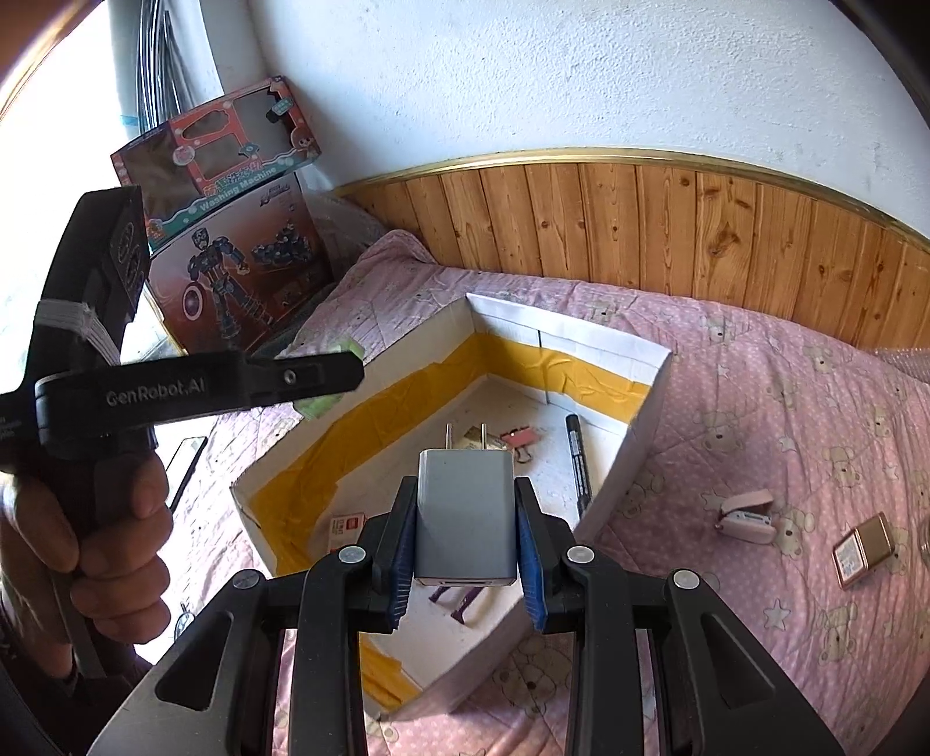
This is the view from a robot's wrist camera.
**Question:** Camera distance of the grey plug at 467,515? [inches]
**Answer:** That's 4.0 in.

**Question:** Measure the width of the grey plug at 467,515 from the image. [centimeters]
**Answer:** That'd be about 3.0 cm.

